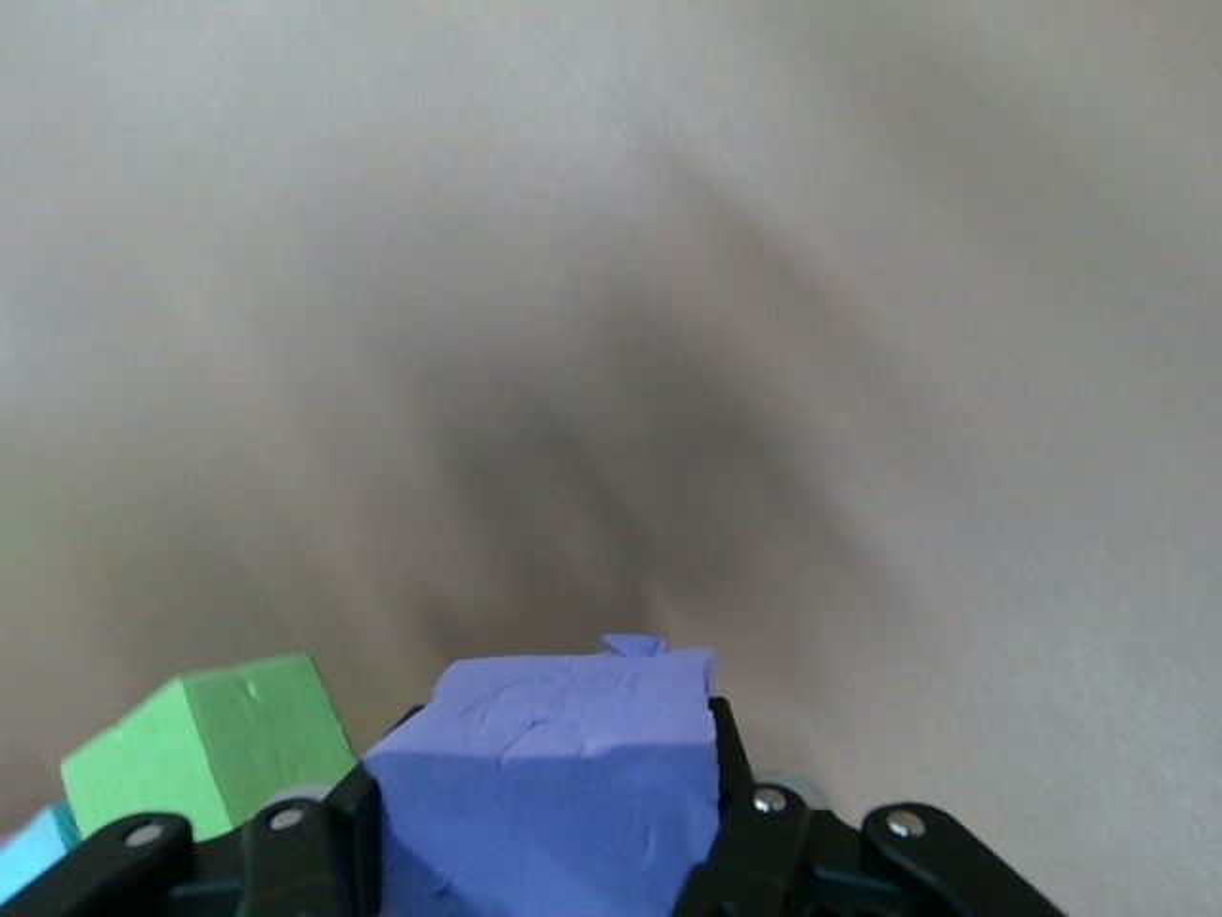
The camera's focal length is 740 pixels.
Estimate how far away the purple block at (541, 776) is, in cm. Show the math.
Actual size ≈ 5.6 cm
Edge pixels: (375, 776), (716, 776)
Apparent size = 716 - 375 = 341 px
Depth = focal length · actual size / apparent size = 740 · 5.6 / 341 = 12.2 cm
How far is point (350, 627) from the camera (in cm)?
28.9
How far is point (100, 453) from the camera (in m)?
0.350
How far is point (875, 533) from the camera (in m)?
0.229
